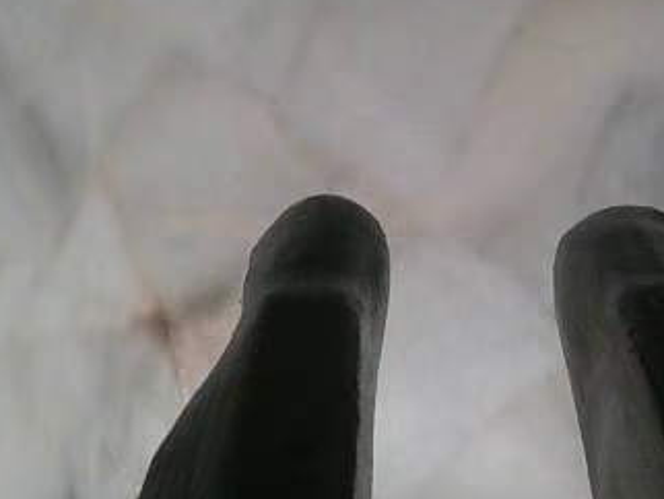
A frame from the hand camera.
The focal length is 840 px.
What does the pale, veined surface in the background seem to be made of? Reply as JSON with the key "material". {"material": "marble or similar stone"}
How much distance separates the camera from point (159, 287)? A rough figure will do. around 733 millimetres
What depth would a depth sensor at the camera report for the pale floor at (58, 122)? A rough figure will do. around 736 millimetres
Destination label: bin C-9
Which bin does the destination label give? The destination label gives bin C-9.
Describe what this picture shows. Two dark, rounded gripper fingers reach up from the bottom over a pale, blurry surface with faint pinkish and grey veins.
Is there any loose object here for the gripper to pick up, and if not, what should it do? None visible; don't close to grasp.
